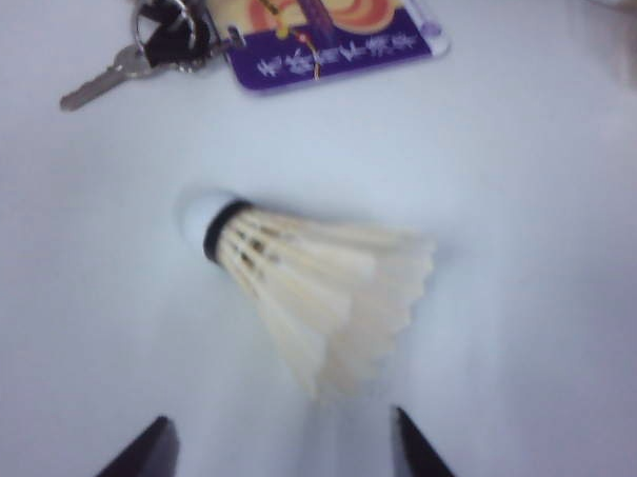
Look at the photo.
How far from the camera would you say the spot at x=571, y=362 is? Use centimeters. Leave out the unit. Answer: 17.5
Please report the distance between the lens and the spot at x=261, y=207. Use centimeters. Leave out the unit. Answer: 19.4
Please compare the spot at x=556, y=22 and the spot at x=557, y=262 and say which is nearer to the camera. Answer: spot at x=557, y=262
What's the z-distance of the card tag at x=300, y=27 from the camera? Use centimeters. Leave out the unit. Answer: 23.3
